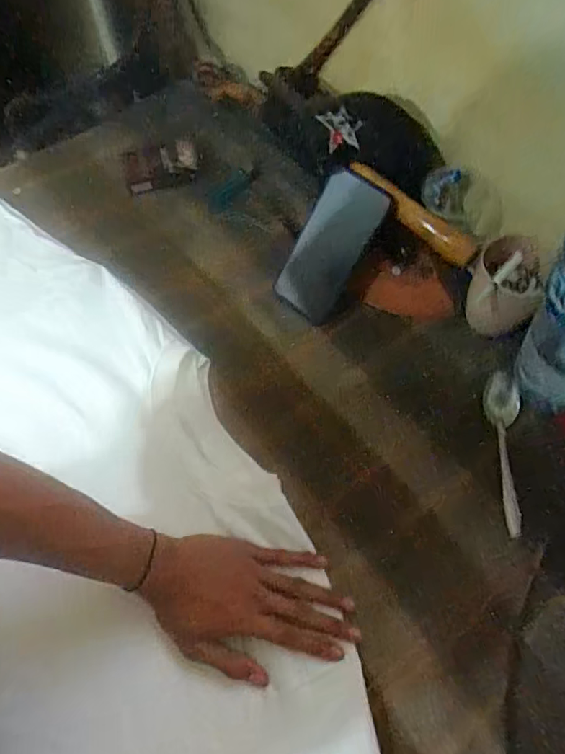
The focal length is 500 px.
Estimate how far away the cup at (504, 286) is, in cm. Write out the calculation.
Edges: (503, 235), (503, 334)
Real size across the view ~ 10.8 cm
Apparent size = 334 - 235 = 99 px
Distance = focal length * real size / apparent size = 500 * 10.8 / 99 = 54.5 cm
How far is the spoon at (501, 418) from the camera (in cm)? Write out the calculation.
Edges: (509, 374), (511, 538)
Real size across the view ~ 17.1 cm
Apparent size = sqrt((511 - 509)**2 + (538 - 374)**2) = 164 px
Distance = focal length * real size / apparent size = 500 * 17.1 / 164 = 52.1 cm
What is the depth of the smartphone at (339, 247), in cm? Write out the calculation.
Edges: (367, 182), (296, 311)
Real size across the view ~ 17.5 cm
Apparent size = sqrt((367 - 296)**2 + (311 - 182)**2) = 147 px
Distance = focal length * real size / apparent size = 500 * 17.5 / 147 = 59.5 cm
